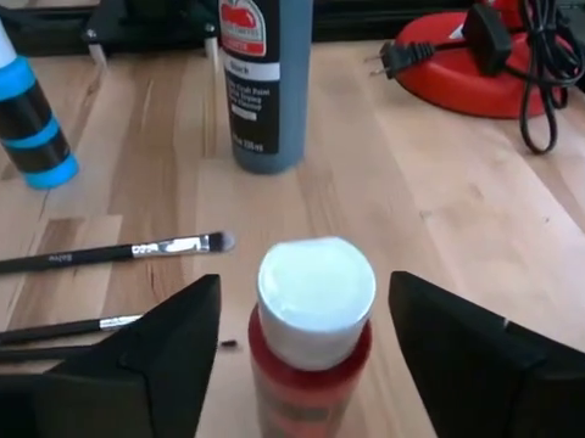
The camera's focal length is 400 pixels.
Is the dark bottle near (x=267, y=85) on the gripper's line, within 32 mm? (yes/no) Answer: No.
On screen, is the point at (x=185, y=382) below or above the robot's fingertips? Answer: Below.
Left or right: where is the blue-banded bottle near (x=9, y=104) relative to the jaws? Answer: Left.
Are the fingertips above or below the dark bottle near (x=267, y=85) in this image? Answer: Below.
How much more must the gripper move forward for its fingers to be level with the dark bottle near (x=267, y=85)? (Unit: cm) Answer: ~12.9 cm.
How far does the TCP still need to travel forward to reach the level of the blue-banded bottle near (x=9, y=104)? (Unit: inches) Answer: ~4.9 in.
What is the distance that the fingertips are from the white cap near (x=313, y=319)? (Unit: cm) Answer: ~2.6 cm.
